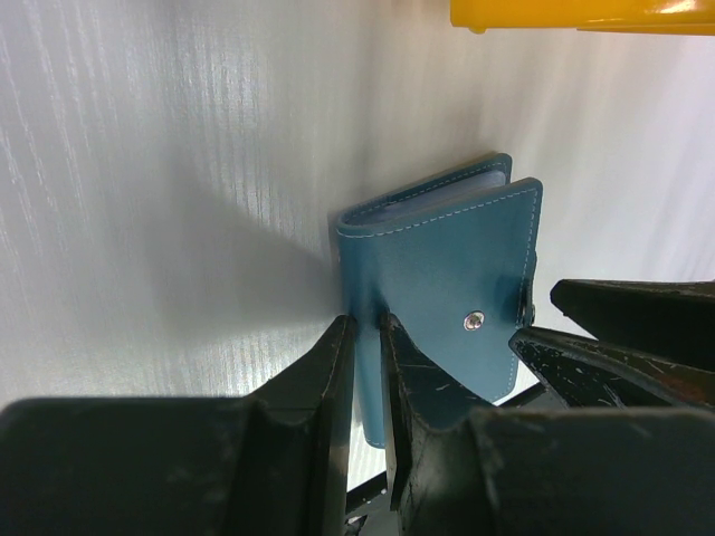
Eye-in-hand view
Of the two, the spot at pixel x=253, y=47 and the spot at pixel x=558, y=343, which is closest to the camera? spot at pixel x=253, y=47
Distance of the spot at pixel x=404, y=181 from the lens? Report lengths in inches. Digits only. 5.8
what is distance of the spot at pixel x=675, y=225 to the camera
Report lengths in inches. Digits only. 12.9
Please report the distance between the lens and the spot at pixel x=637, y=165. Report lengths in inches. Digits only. 9.7
